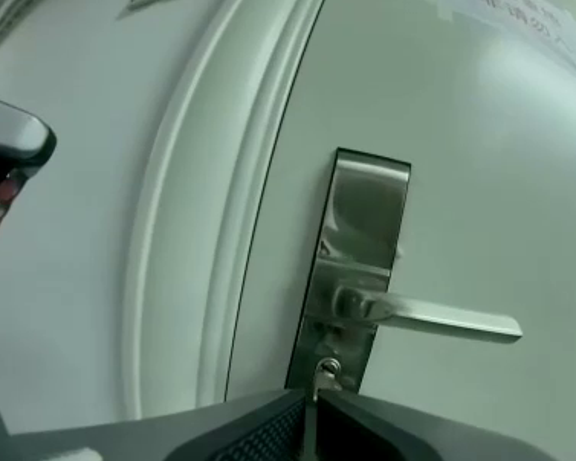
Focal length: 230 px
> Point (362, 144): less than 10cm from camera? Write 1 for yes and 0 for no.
0
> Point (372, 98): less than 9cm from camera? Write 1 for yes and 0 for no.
0
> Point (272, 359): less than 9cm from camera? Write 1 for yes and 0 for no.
0
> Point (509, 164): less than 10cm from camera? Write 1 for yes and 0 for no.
0
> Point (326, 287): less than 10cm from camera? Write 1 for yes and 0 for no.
0
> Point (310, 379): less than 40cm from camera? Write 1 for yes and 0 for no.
1
